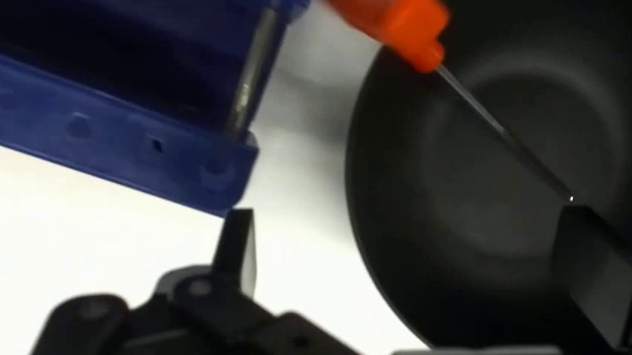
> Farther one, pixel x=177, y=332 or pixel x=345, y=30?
Pixel x=345, y=30.
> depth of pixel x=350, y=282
Roughly 30.4 cm.
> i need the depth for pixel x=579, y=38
Roughly 27.3 cm.
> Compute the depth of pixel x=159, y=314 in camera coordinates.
Roughly 10.7 cm.
